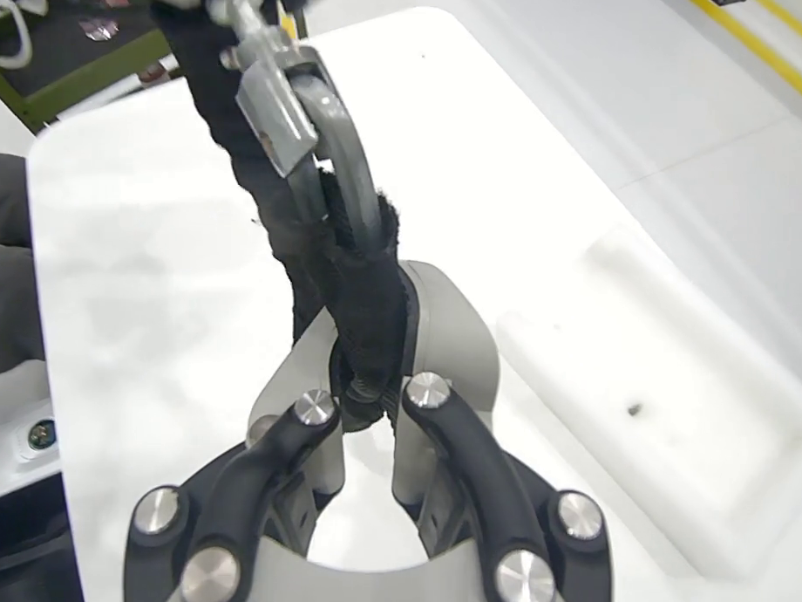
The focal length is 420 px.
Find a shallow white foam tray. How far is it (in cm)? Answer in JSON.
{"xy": [717, 443], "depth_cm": 32.7}
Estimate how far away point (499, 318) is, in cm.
38.6
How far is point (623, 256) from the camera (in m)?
0.374
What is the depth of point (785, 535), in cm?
30.6
